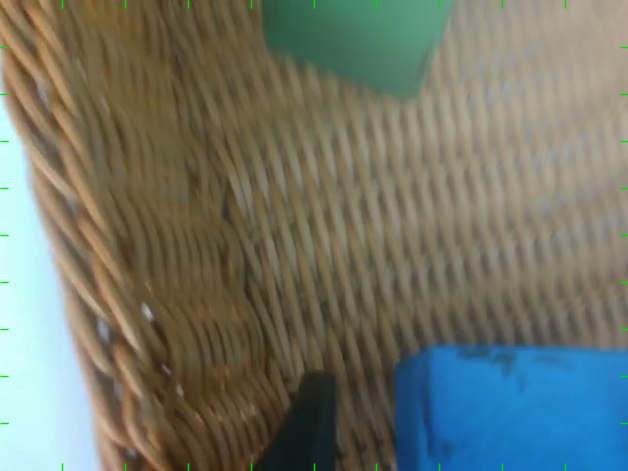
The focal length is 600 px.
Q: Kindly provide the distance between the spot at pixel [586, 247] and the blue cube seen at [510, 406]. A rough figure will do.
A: 8 cm
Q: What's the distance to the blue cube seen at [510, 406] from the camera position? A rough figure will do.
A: 12 cm
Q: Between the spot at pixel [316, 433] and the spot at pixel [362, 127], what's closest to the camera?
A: The spot at pixel [316, 433]
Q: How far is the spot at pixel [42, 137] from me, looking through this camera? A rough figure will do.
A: 13 cm
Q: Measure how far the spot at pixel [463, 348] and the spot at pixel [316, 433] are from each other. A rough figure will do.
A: 5 cm
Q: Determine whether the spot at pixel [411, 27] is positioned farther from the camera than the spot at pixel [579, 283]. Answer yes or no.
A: No
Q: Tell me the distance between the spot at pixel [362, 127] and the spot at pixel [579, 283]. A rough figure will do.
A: 8 cm
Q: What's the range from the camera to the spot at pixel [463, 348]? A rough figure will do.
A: 13 cm
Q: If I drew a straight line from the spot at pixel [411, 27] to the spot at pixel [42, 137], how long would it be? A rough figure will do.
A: 9 cm
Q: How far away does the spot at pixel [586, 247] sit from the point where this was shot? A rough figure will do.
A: 18 cm
